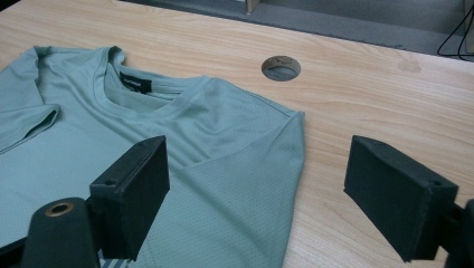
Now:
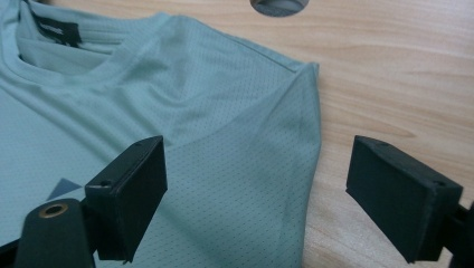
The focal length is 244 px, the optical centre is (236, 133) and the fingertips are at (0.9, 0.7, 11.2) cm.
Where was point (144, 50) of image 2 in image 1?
[194, 99]
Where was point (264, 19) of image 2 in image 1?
[270, 82]
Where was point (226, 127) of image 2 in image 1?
[245, 149]
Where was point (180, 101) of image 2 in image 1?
[216, 131]
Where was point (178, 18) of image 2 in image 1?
[215, 79]
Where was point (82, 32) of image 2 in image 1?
[152, 86]
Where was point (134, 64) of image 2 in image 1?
[187, 107]
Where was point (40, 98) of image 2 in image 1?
[123, 126]
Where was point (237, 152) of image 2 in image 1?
[252, 164]
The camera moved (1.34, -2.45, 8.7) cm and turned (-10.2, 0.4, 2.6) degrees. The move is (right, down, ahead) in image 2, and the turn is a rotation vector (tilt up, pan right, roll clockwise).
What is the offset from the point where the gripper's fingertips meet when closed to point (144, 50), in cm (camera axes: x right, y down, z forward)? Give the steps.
Match in image 1: (194, 99)
Lens distortion: small
Corrected for the turn = (194, 99) rotated by (10.2, -0.4, -2.6) degrees = (188, 55)
Disparity in x = 188 − 144 = 44 px
Pixels from centre = 188 − 236 = -48 px
Depth = (focal length × move right − pixels from centre × move ahead) ÷ disparity = (244 × 1.34 − (-48) × 8.7) ÷ 44 = (326.96 − (-417.6)) ÷ 44 = 744.56 ÷ 44 = 16.9 cm
Right of the camera = (x − centre x) × depth ÷ focal length = (144 − 236) × 16.9 ÷ 244 = -6.4 cm
Down from the camera = (y − centre y) × depth ÷ focal length = (50 − 133) × 16.9 ÷ 244 = -5.7 cm
Offset = (right, down, depth) − fingertips = (-6.4, -5.7, 16.9) − (0.9, 0.7, 11.2) = (-7.3, -6.4, 5.7) cm
Is that point where the fingertips would close? no
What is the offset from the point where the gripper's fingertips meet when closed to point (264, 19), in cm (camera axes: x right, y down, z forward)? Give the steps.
Match in image 1: (270, 82)
Lens distortion: small
Corrected for the turn = (270, 82) rotated by (10.2, -0.4, -2.6) degrees = (267, 33)
Disparity in y = 33 − 19 = 14 px
Pixels from centre = 33 − 133 = -100 px
Depth = (focal length × move down − pixels from centre × move ahead) ÷ disparity = (244 × (-2.45) − (-100) × 8.7) ÷ 14 = (-597.8 − (-870)) ÷ 14 = 272.2 ÷ 14 = 19.4 cm
Right of the camera = (x − centre x) × depth ÷ focal length = (264 − 236) × 19.4 ÷ 244 = 2.2 cm
Down from the camera = (y − centre y) × depth ÷ focal length = (19 − 133) × 19.4 ÷ 244 = -9.1 cm
Offset = (right, down, depth) − fingertips = (2.2, -9.1, 19.4) − (0.9, 0.7, 11.2) = (1.3, -9.8, 8.2) cm
Is that point where the fingertips would close? no
